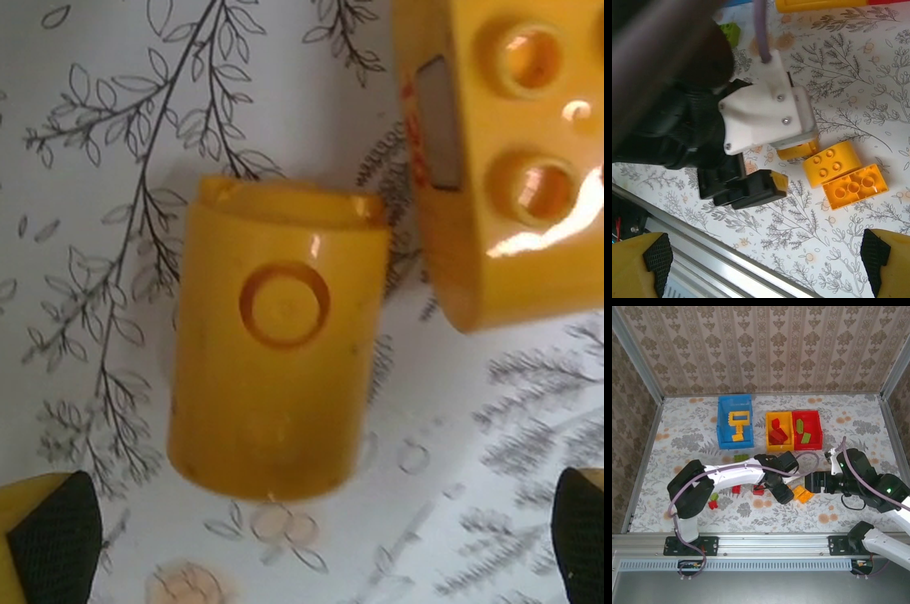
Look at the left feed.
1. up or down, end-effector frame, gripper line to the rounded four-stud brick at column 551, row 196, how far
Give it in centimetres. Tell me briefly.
4.5 centimeters up in the wrist view.
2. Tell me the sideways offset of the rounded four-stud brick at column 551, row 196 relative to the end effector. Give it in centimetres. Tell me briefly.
Approximately 2.9 centimeters to the right.
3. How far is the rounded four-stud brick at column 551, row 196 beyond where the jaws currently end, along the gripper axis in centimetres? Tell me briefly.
It's 0.8 centimeters.
